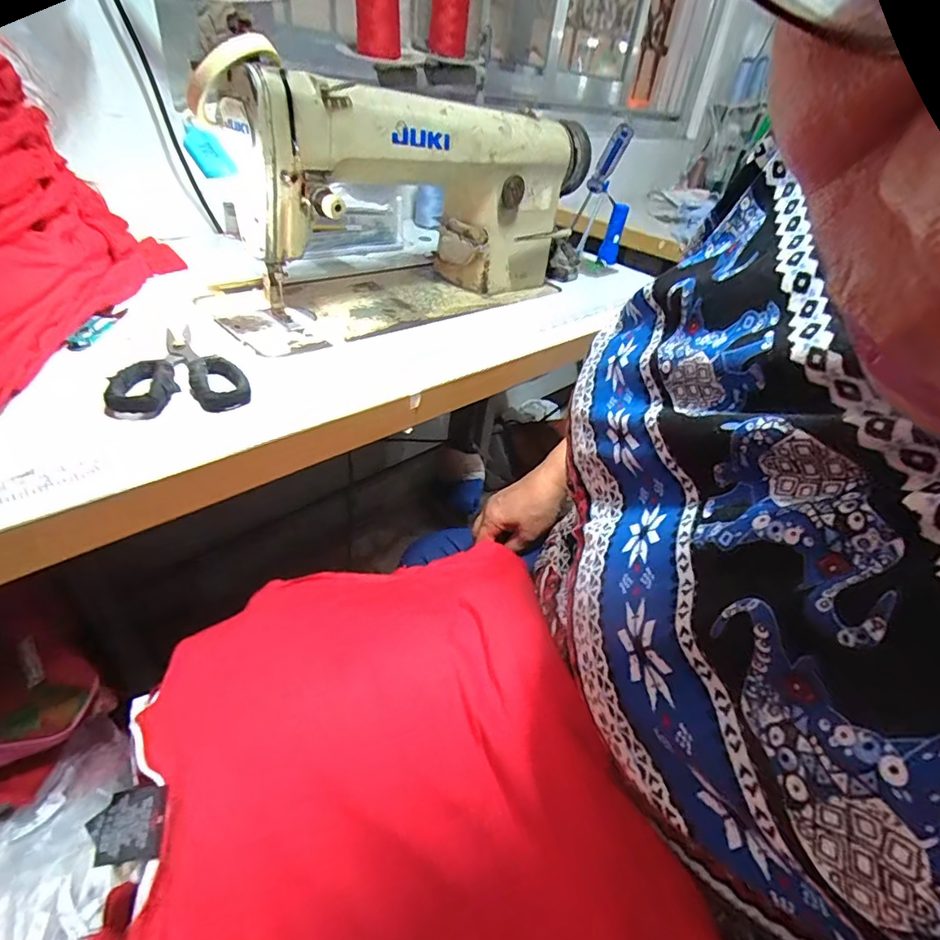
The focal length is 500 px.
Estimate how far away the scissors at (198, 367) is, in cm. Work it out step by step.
Opposite edges: (103, 395), (249, 381)
Real size across the view ~ 12.6 cm
Size in the image = sqrt((249 - 103)**2 + (395 - 381)**2) = 147 px
Distance from the camera = focal length * real size / size in the image = 500 * 12.6 / 147 = 42.9 cm
